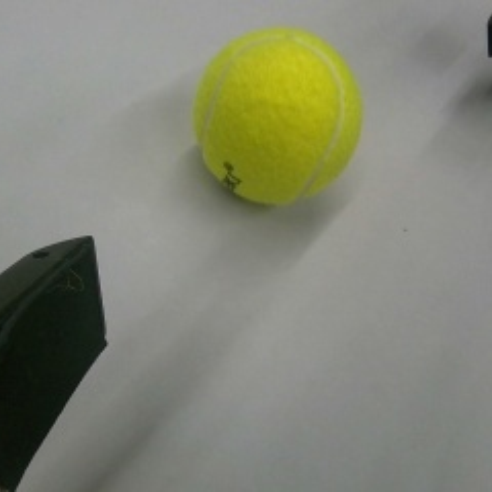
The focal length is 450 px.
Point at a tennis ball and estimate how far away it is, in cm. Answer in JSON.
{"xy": [277, 99], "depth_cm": 14.4}
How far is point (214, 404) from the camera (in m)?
0.151
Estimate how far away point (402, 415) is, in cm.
16.9
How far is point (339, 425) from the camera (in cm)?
16.0
